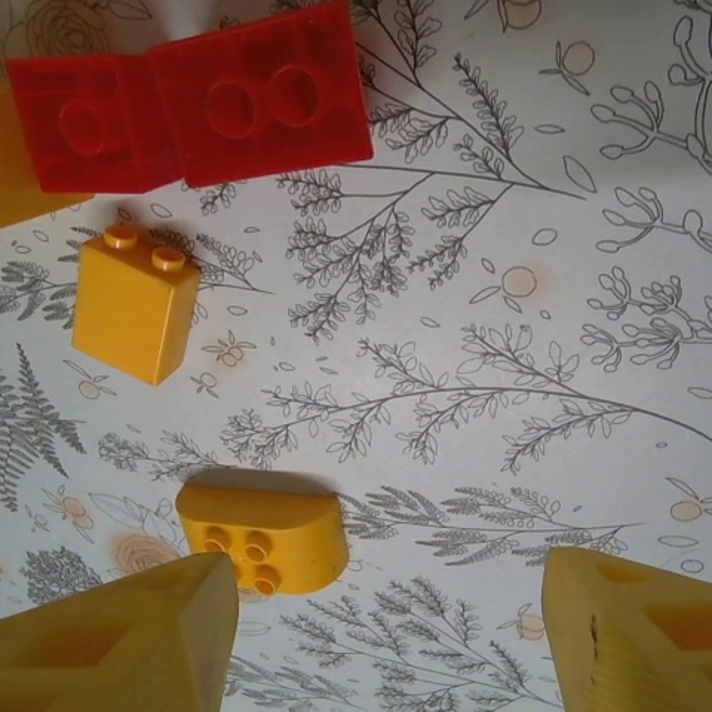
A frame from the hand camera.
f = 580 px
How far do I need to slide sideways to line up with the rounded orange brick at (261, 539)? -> 1.7 in to the left
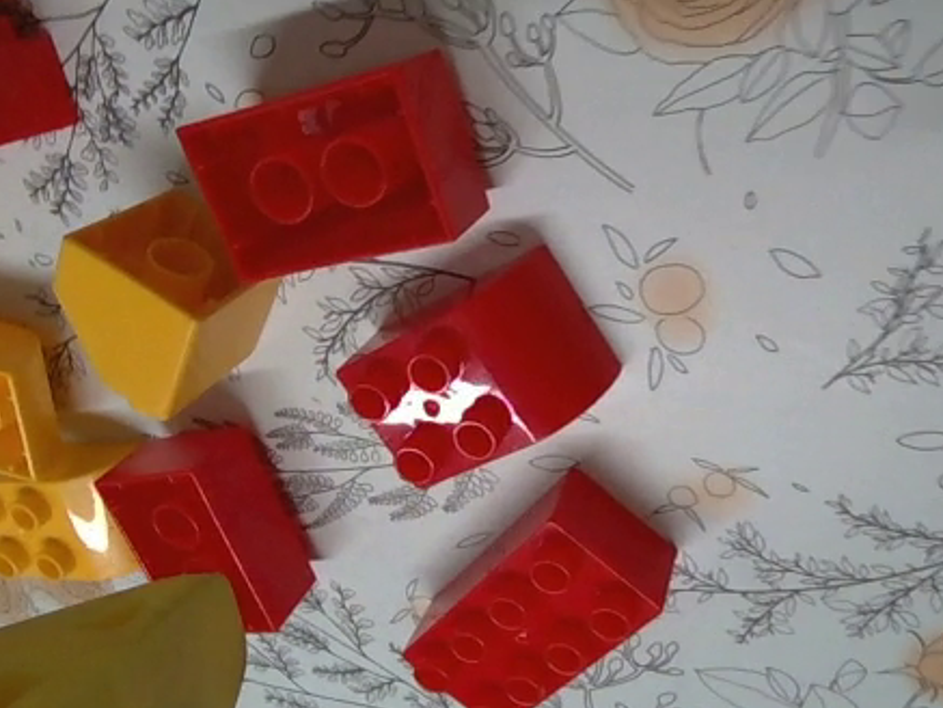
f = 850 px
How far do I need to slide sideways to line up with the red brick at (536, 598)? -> 0.4 in to the left
